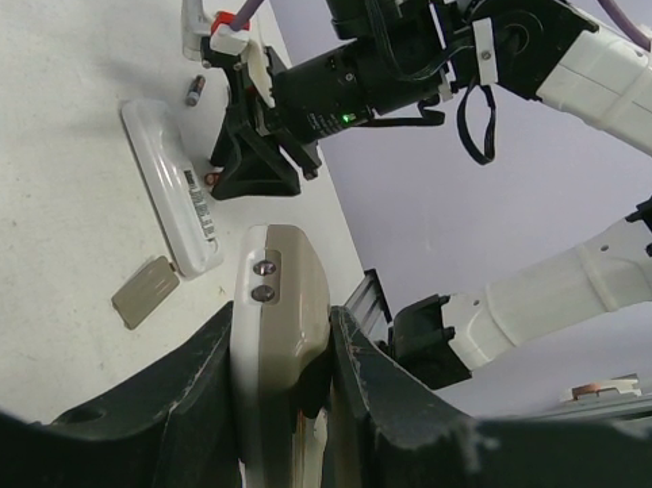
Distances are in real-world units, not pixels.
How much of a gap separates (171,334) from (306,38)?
0.59 meters

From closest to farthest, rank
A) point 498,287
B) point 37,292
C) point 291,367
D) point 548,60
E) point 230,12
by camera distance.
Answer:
point 291,367
point 37,292
point 230,12
point 548,60
point 498,287

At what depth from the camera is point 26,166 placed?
27.8 centimetres

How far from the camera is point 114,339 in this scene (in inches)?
11.84

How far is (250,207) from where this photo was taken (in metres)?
0.52

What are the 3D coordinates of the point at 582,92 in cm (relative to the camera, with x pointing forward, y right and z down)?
(35.9, 17.0, -10.1)

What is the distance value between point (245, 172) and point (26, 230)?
0.18 m

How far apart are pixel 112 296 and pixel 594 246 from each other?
386mm

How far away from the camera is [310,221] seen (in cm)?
67.6

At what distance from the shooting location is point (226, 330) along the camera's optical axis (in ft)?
0.39

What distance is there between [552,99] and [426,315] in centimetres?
24.4

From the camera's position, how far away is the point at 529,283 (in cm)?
48.2

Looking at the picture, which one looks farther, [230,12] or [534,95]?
[534,95]

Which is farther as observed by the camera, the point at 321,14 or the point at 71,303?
the point at 321,14

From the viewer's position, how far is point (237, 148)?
38.2 cm

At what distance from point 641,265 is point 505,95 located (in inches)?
15.49

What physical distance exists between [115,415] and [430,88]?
0.33 meters

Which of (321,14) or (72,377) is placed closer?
(72,377)

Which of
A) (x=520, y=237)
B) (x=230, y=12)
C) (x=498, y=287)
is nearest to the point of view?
(x=230, y=12)

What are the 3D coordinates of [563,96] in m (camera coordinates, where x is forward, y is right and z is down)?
(0.362, 0.159, -0.099)

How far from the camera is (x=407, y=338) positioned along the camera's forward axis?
52.8 cm

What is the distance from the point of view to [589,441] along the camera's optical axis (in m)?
0.03

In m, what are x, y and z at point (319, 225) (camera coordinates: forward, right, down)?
(0.701, -0.008, -0.025)
